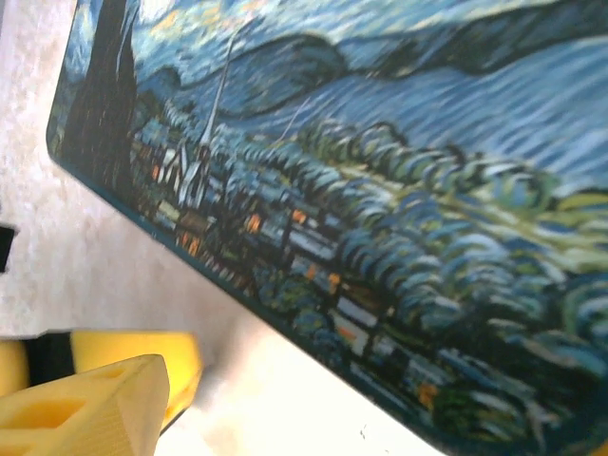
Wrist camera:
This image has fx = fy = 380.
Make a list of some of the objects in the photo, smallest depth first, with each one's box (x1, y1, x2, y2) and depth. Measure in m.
1. black plastic part: [24, 332, 76, 387]; 0.155 m
2. black plastic part: [0, 225, 16, 274]; 0.161 m

